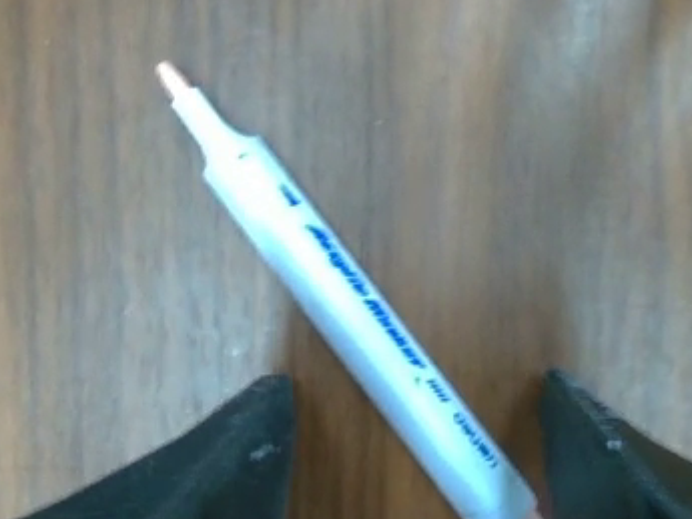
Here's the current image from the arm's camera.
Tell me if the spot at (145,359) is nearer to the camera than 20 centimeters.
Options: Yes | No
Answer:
Yes
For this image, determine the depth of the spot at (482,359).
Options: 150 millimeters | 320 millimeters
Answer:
150 millimeters
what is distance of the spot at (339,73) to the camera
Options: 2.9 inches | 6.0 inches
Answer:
6.0 inches
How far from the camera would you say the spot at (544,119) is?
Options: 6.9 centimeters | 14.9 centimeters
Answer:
14.9 centimeters
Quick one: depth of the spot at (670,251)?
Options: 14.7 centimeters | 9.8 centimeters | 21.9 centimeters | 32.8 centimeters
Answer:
14.7 centimeters
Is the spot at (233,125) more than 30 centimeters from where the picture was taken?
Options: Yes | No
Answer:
No
